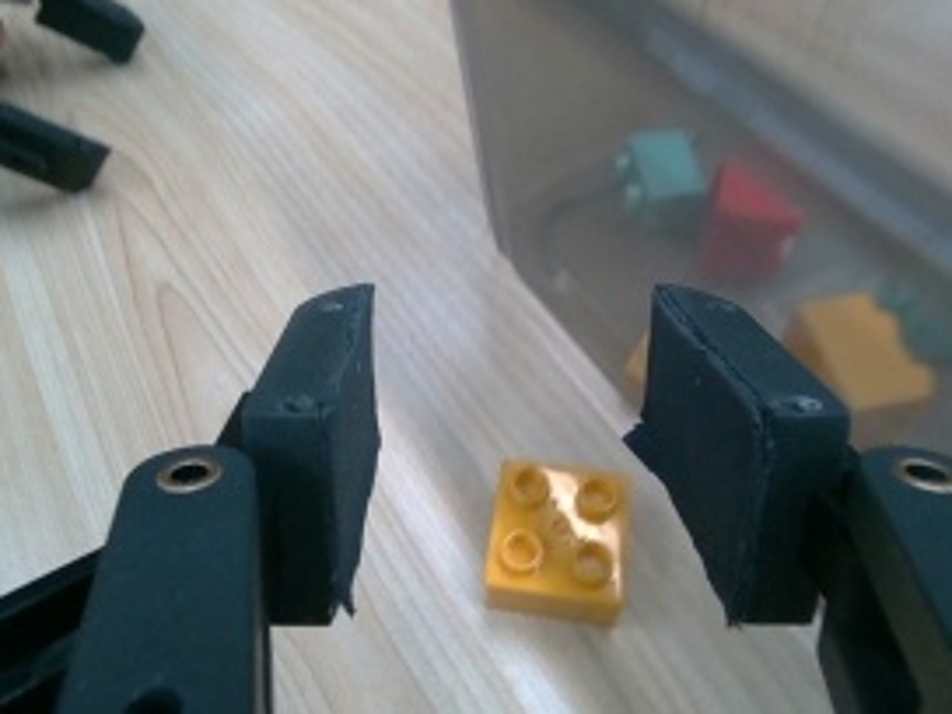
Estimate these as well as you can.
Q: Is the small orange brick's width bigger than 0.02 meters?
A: Yes
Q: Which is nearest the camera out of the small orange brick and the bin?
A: The bin
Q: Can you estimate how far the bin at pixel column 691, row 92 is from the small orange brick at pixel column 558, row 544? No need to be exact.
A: 0.11 meters
